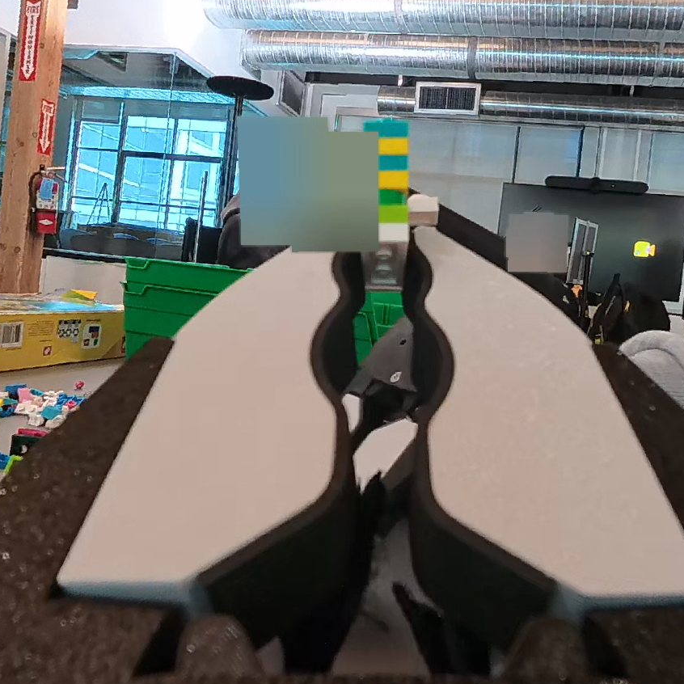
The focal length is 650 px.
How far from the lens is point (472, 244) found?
258 millimetres

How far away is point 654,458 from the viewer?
0.077 m

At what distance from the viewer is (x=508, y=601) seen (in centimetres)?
7.0

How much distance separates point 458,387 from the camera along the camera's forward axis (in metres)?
0.087

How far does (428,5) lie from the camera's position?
4553 mm

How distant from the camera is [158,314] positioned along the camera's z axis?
2.257 feet

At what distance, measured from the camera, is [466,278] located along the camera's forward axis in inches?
4.23

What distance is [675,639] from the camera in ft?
0.200
